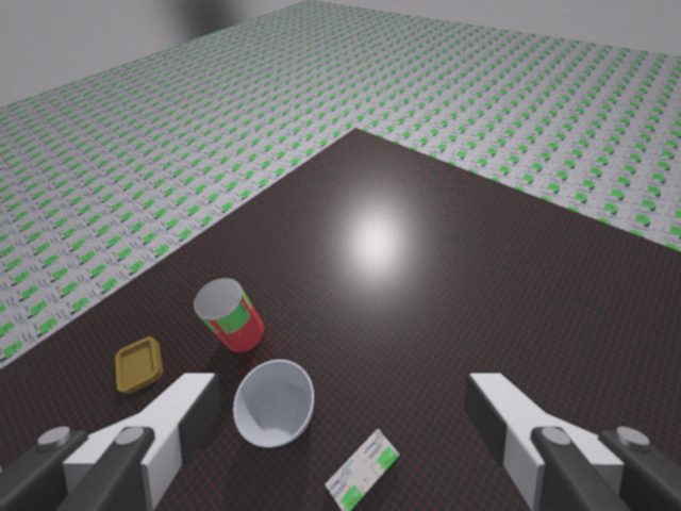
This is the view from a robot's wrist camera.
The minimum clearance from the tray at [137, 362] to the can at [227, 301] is 10.1 cm.
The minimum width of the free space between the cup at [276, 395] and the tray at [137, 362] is 16.7 cm.
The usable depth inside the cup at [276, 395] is 6.3 cm.
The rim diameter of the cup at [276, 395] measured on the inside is 9.5 cm.
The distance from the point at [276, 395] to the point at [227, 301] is 15.6 cm.
